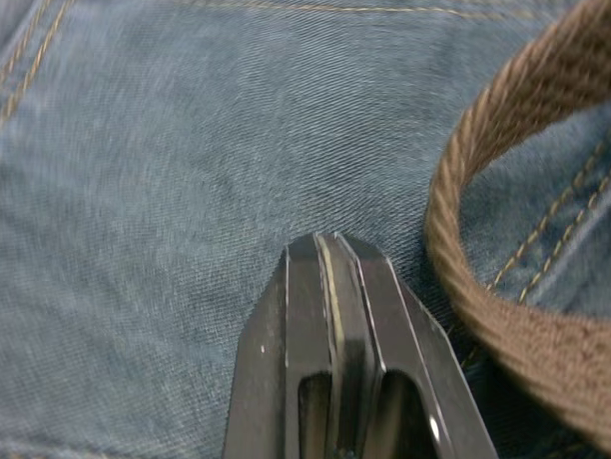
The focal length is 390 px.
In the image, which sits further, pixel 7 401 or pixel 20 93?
pixel 20 93

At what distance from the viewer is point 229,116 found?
0.119 metres

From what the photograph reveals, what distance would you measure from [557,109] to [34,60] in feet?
0.517

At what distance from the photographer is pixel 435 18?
0.413 feet

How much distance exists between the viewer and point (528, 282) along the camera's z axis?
0.095m

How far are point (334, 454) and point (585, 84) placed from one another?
0.108 m

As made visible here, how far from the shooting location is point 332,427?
61mm

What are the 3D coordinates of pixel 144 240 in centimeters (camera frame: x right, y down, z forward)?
(-4.2, 0.3, 10.2)

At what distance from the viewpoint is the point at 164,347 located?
9.0 centimetres

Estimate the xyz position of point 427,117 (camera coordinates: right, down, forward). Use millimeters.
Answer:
(35, -32, 114)

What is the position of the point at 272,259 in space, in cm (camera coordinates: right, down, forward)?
(-0.9, 0.8, 10.0)

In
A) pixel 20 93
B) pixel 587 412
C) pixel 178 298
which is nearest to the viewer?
pixel 587 412

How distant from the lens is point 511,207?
101 millimetres

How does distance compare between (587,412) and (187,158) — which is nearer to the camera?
(587,412)

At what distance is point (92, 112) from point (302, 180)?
69 mm

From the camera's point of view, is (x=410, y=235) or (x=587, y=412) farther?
(x=410, y=235)

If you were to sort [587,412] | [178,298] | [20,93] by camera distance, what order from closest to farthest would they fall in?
[587,412] → [178,298] → [20,93]

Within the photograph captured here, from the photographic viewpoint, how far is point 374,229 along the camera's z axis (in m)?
0.103

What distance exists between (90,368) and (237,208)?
2.03 inches

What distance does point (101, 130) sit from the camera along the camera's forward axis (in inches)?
4.59

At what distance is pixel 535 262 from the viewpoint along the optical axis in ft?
0.318

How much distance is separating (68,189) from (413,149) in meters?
0.097

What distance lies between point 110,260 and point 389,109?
8.7 cm
